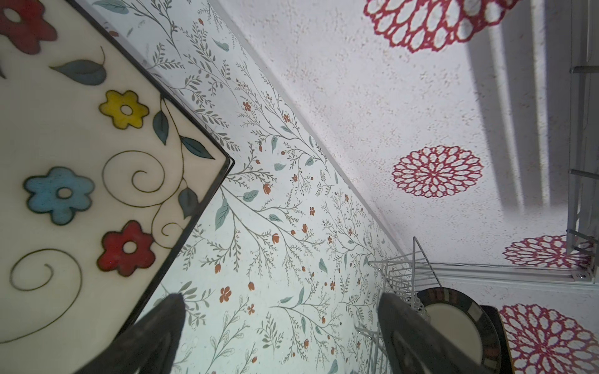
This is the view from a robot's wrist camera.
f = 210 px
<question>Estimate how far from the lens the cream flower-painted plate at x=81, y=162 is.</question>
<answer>6.4 inches</answer>
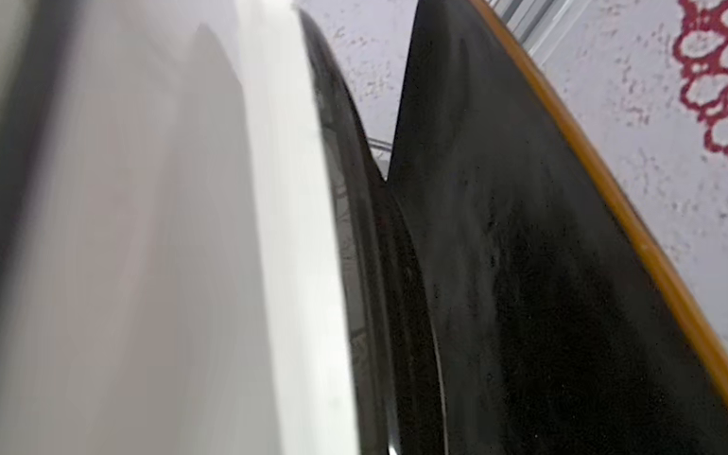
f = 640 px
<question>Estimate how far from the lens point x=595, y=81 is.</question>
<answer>18.7 inches</answer>
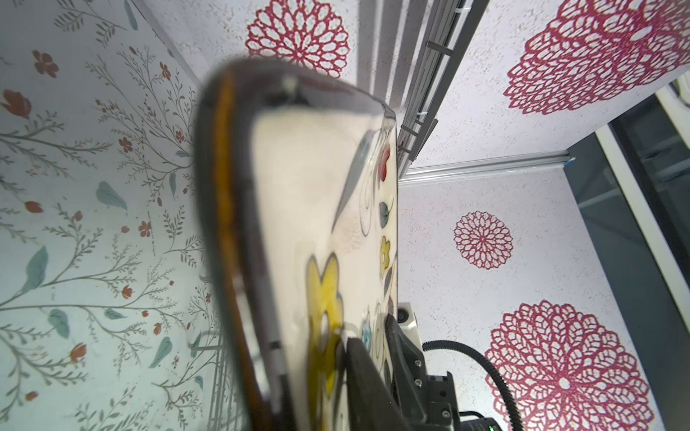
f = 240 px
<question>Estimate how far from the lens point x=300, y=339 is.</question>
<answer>3.3 inches</answer>
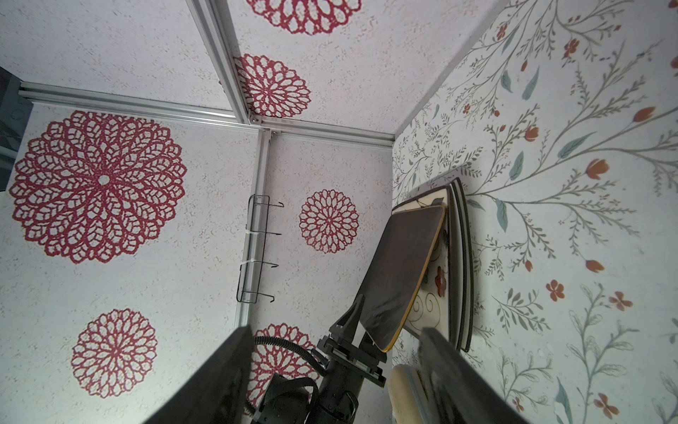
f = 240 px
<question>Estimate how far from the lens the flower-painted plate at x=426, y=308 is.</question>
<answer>14.6 inches</answer>
